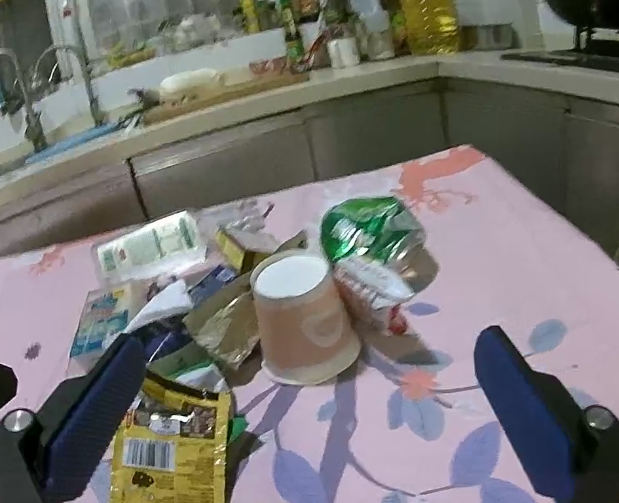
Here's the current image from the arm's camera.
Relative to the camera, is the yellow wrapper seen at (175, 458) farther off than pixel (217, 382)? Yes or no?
No.
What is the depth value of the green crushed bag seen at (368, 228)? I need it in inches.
Its depth is about 14 inches.
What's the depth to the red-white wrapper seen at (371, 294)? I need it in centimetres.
About 26 centimetres.
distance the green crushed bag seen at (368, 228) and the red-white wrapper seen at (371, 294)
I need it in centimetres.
About 11 centimetres, straight-line.
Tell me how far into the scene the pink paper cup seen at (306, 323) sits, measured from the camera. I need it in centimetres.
26 centimetres.
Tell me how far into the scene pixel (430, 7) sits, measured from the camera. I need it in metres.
0.98 metres.
